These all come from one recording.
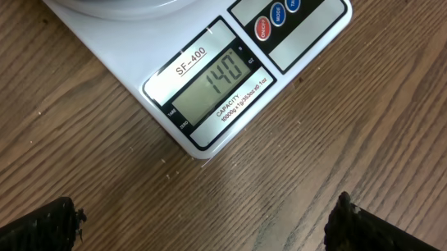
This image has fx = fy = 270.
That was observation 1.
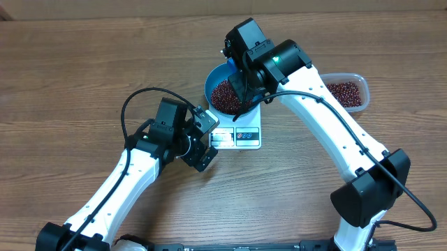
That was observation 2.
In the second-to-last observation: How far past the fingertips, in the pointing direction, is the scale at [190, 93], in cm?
8.4 centimeters
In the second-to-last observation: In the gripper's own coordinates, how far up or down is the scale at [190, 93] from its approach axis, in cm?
Up by 1.4 centimeters
